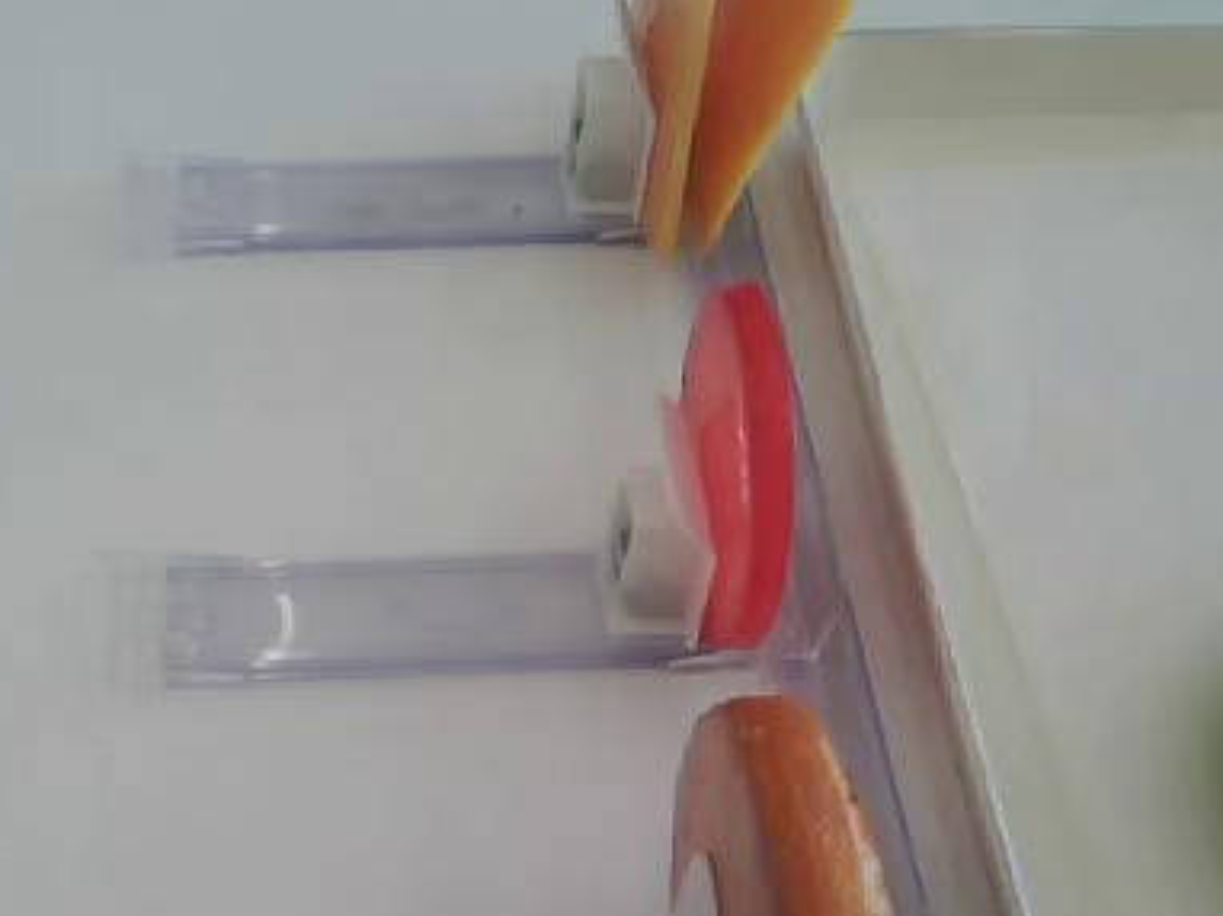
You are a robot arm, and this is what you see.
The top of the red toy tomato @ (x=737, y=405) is 8.1 cm above the tabletop.
